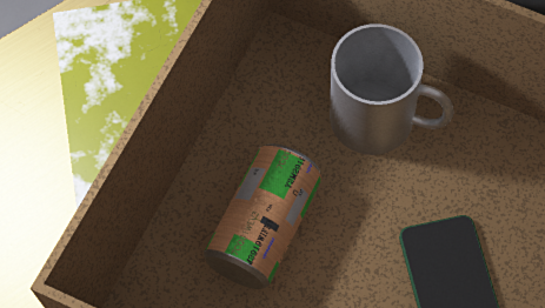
depth at the phone @ (456, 299) (millimetres):
1032
the mug @ (379, 77) depth (millimetres):
1124
point (195, 206) depth (from camera) (millimetres):
1088
the can @ (263, 216) depth (millimetres):
1011
